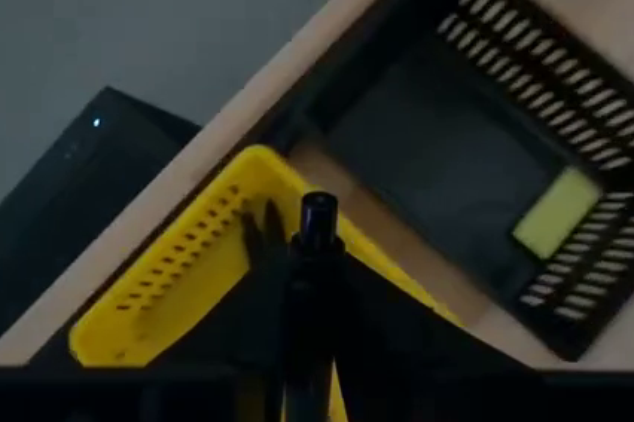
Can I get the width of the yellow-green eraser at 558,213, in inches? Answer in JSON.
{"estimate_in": 0.9}
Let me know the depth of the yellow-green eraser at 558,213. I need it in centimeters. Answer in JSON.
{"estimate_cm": 23.9}
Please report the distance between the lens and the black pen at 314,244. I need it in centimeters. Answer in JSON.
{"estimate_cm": 10.3}
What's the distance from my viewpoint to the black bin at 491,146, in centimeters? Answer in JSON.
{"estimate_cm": 24.8}
